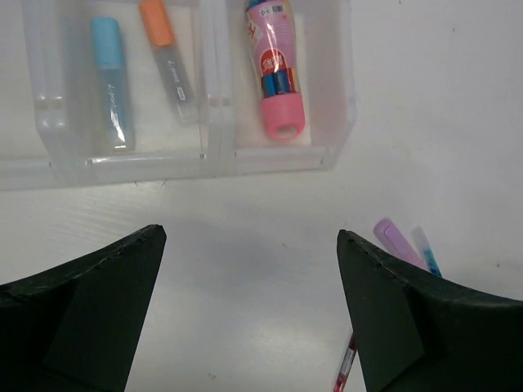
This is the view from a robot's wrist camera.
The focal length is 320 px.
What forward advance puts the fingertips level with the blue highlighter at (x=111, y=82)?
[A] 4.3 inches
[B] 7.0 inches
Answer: B
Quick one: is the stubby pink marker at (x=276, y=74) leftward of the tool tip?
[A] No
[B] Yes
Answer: A
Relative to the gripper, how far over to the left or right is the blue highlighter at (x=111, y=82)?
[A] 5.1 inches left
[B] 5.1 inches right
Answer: A
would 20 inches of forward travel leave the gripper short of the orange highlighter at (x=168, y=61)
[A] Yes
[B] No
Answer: B
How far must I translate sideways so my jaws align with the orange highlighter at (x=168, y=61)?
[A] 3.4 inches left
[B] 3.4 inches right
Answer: A
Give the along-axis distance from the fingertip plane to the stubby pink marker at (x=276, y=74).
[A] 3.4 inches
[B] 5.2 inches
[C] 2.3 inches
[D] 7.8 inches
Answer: D
